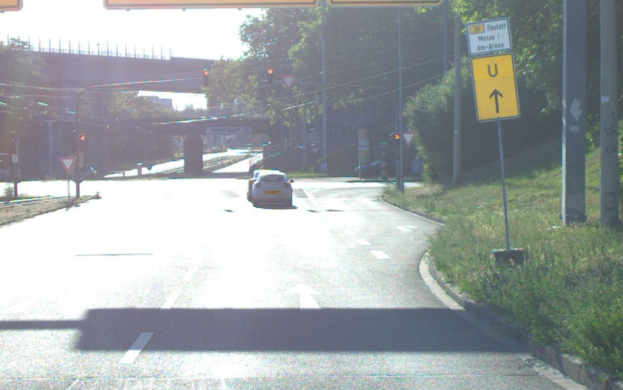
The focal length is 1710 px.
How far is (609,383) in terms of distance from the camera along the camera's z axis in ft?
39.9

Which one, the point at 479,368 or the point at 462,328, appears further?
the point at 462,328

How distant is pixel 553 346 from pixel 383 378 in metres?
2.09

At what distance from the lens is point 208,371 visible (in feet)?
45.2

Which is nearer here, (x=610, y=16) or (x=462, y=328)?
(x=462, y=328)

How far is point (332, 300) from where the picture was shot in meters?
21.5

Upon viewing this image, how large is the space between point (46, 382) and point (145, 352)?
2139mm

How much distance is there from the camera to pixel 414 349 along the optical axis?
15.4 m

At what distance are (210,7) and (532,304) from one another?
21203 millimetres

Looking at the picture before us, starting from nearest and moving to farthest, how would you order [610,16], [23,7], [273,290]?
[273,290], [23,7], [610,16]

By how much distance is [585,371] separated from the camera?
13.1 m

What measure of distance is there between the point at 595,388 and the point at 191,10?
24727 millimetres

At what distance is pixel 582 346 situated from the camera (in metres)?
12.9

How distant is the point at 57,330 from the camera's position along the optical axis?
1739 centimetres

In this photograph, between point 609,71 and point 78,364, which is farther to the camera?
point 609,71

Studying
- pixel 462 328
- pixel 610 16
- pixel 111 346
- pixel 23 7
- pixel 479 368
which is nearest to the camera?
pixel 479 368

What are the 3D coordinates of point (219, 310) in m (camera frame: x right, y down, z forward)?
(-1.06, 1.33, 19.72)

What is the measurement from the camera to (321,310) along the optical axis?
19709 millimetres

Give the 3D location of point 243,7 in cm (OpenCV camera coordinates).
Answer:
(-143, -390, 3594)

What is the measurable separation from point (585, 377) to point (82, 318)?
7.41 metres

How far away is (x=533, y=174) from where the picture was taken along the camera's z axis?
72059 millimetres

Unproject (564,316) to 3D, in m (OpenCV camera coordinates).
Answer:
(2.19, 1.05, 14.78)

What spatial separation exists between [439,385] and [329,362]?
1766mm
